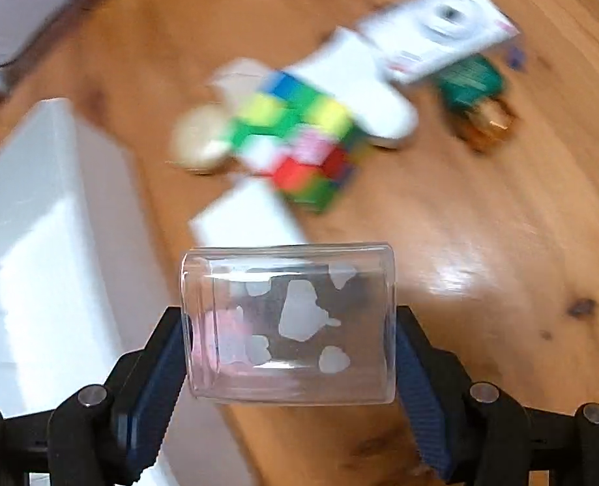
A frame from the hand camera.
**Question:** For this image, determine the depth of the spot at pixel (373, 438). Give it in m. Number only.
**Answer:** 0.218

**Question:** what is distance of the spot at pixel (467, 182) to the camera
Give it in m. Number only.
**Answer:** 0.225

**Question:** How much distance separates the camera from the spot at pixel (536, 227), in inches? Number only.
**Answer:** 8.1

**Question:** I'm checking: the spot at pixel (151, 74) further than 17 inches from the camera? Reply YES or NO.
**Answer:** NO

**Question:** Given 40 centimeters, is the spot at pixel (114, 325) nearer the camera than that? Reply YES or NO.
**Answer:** YES

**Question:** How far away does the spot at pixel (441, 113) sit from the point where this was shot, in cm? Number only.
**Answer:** 23.7

